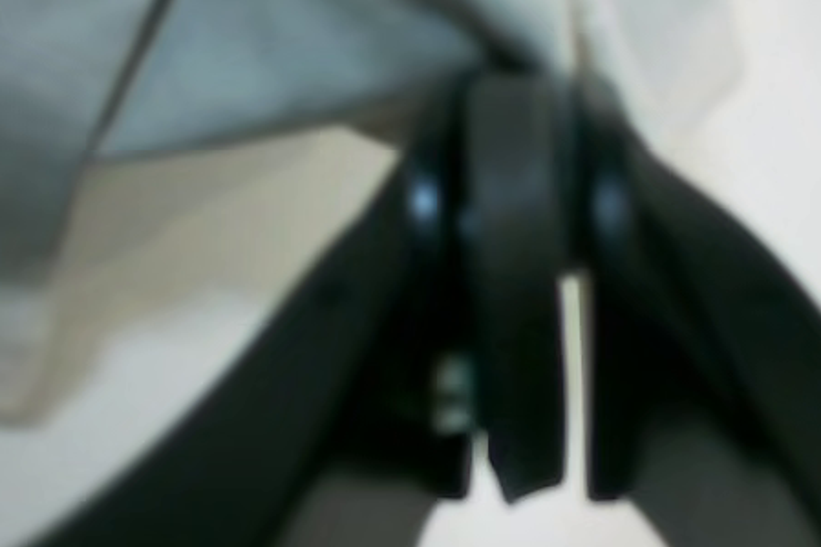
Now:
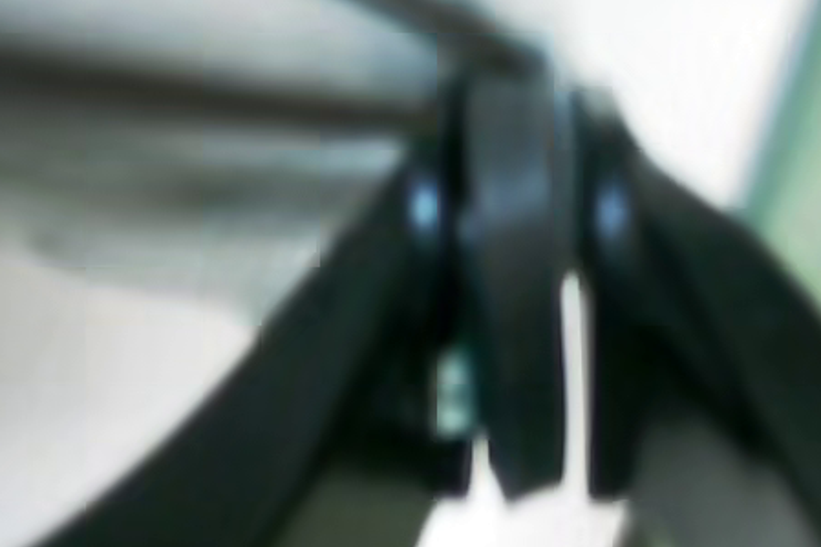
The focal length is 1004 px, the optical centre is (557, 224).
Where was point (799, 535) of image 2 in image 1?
on the gripper
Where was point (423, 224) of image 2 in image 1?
on the gripper
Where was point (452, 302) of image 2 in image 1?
on the gripper
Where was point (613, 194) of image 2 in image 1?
on the gripper
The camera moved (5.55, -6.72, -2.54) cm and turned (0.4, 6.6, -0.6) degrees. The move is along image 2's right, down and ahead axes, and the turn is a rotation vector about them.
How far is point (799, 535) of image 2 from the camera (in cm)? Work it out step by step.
In image 1: it moves with the camera, so can't triangulate
Depth ≈ 6.4 cm
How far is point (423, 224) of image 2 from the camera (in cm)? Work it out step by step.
In image 1: it moves with the camera, so can't triangulate
Depth ≈ 9.7 cm
